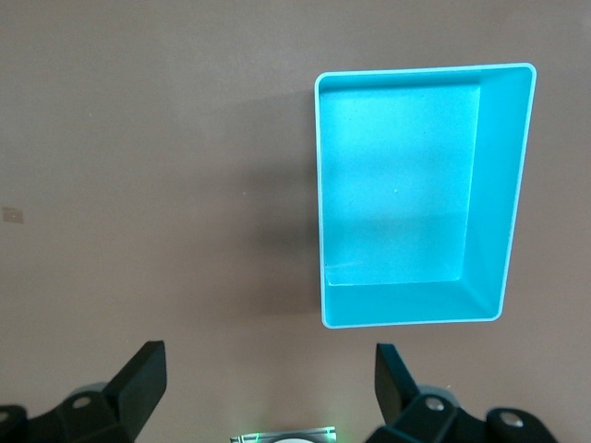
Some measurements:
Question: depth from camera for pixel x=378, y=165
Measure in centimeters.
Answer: 51.5 centimeters

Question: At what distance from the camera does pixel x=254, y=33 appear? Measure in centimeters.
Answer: 46.3 centimeters

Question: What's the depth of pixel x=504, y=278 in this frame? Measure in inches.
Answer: 18.0 inches

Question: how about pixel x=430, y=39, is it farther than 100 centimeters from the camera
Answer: no

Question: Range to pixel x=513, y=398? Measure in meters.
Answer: 0.644 meters

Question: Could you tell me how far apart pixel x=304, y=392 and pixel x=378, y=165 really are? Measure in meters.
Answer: 0.418 meters

